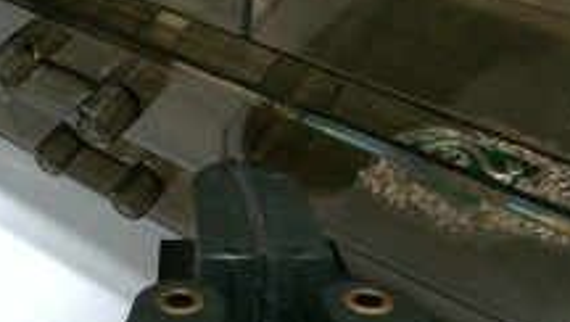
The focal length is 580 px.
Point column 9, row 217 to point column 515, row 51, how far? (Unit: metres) 0.132 m
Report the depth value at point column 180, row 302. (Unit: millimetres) 65 mm
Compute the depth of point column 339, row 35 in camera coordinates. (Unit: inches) 3.0 in
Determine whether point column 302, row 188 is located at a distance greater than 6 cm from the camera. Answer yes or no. Yes
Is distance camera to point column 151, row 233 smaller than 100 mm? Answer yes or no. No
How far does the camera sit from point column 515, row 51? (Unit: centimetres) 6.6 cm
